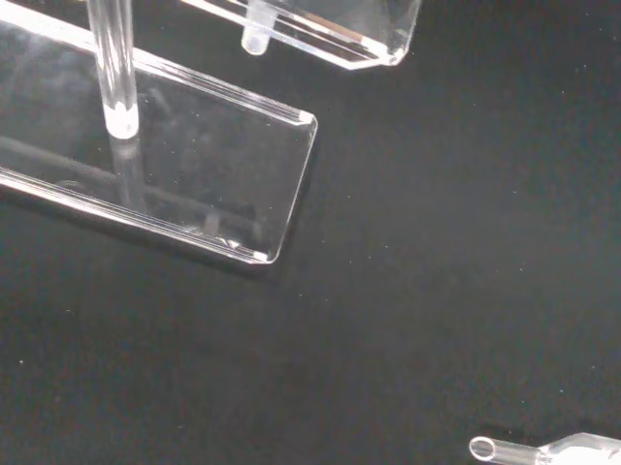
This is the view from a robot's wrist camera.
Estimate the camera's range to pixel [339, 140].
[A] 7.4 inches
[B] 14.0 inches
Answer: [B] 14.0 inches
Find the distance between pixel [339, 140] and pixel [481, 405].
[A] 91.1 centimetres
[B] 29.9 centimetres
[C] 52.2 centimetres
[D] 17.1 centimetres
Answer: [D] 17.1 centimetres
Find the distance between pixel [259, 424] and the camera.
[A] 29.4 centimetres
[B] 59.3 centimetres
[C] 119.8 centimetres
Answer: [A] 29.4 centimetres
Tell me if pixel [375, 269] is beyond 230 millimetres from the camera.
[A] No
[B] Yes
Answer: [B] Yes
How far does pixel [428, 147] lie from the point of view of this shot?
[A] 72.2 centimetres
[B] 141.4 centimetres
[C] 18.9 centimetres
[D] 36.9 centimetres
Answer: [D] 36.9 centimetres
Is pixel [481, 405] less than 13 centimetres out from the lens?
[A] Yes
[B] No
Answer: [B] No
